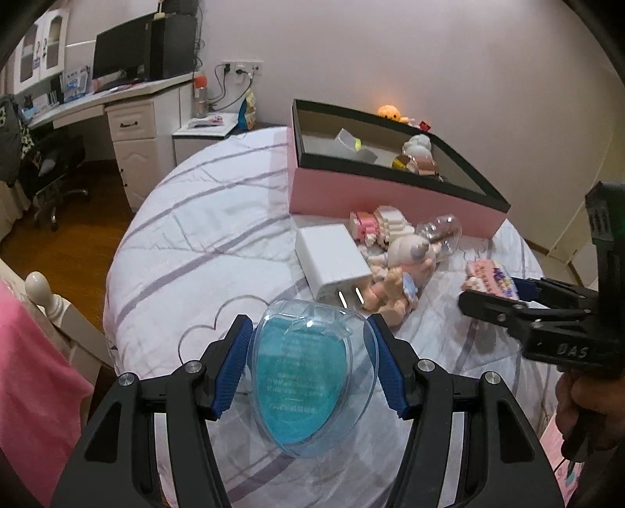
### For the log: distance between the point at (x=295, y=61) and the point at (x=474, y=111), in centimetres?
118.1

### Between the point at (x=151, y=220) and the point at (x=295, y=61), which is nearer the lens?
point at (x=151, y=220)

### The point at (x=149, y=156) is how far from the camera, in centimetres?
90.3

### Report the depth value at the point at (x=152, y=202). Give it in centimetres.
19.3

### Can you measure the point at (x=149, y=156) to the point at (x=494, y=156), in centimetres?
221.0

### How far does the point at (x=474, y=111) lie from the point of view of this shot, in centimetres?
108.1

